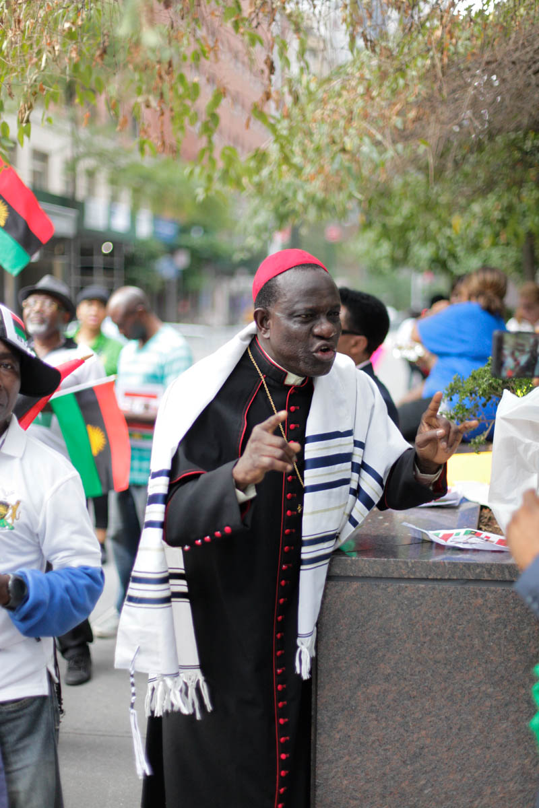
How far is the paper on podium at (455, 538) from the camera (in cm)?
280.9
